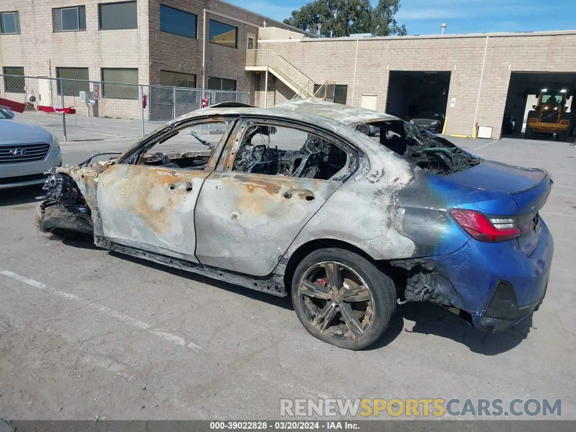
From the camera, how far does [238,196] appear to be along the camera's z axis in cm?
349

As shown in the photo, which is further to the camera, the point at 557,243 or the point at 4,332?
the point at 557,243

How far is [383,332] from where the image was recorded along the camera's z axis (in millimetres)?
3082

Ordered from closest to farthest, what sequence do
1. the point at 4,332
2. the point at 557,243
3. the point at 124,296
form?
the point at 4,332, the point at 124,296, the point at 557,243

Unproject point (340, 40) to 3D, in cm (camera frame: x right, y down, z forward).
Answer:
(351, -1185, 2956)

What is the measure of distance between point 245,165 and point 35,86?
29.8 metres

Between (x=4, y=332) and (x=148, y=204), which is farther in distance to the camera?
(x=148, y=204)

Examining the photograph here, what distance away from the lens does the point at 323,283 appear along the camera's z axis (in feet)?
10.8

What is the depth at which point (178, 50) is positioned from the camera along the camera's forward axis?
26078 millimetres

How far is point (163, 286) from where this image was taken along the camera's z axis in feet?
13.6

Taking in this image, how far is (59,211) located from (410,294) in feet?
12.6

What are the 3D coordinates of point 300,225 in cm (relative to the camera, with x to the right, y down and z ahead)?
(9, 7, 321)

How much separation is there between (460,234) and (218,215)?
6.03 feet

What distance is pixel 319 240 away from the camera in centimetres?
318

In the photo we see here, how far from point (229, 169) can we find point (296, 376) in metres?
1.73

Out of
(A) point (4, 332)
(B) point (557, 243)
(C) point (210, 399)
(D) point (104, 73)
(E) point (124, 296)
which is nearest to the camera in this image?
(C) point (210, 399)

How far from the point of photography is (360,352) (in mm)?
3188

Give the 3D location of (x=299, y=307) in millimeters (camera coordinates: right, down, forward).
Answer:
(89, 699, 3363)

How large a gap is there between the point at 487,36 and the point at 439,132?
5999mm

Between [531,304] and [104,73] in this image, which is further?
[104,73]

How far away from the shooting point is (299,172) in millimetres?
3865

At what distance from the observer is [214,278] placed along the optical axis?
3842mm

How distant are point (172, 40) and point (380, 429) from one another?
87.5 ft
